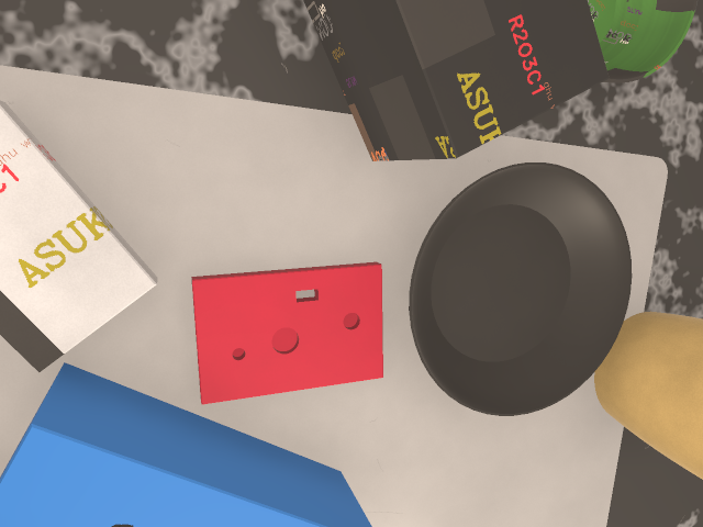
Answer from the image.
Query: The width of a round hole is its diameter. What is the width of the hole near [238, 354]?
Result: ~0.3 inches
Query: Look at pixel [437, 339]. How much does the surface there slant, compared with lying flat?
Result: ~37 deg
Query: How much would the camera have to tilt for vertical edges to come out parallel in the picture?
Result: ~70 deg
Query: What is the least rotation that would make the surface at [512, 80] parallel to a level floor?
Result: ~0 deg
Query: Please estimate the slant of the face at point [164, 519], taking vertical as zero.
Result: ~90 deg
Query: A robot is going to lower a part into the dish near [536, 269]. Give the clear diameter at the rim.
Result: ~5.7 inches
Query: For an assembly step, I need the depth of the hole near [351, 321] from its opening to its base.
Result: ~0.2 inches
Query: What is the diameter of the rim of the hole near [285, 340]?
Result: ~0.6 inches
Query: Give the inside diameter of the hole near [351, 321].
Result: ~0.4 inches
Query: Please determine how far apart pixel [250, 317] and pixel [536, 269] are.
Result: ~7.0 inches
